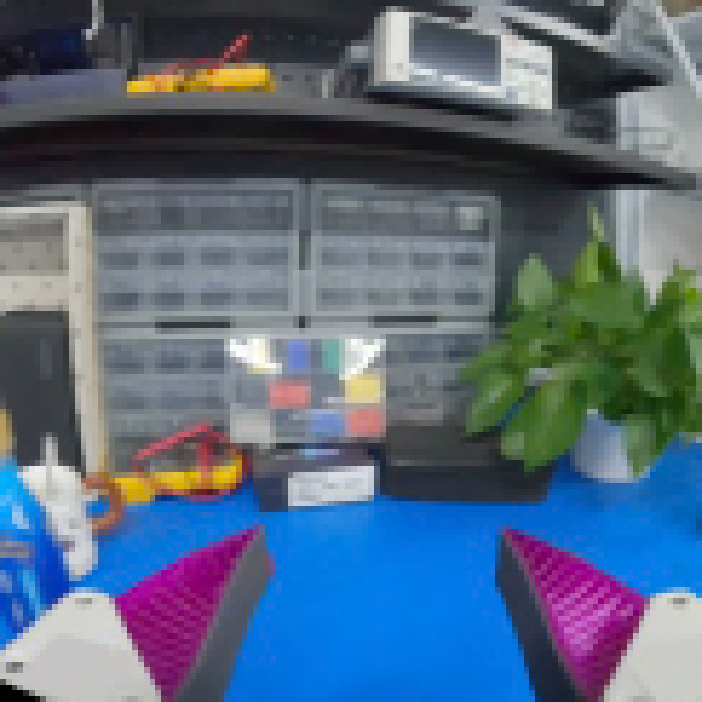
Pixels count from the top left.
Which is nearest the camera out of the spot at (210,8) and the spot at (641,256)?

Pretty sure it's the spot at (210,8).

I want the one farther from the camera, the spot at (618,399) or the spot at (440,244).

The spot at (440,244), by depth.

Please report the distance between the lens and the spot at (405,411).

Roughly 73.5 centimeters from the viewpoint.

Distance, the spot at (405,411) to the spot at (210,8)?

About 68.1 centimeters.

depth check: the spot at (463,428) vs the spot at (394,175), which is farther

I think the spot at (394,175).

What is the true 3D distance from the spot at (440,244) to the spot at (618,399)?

~33.1 centimeters

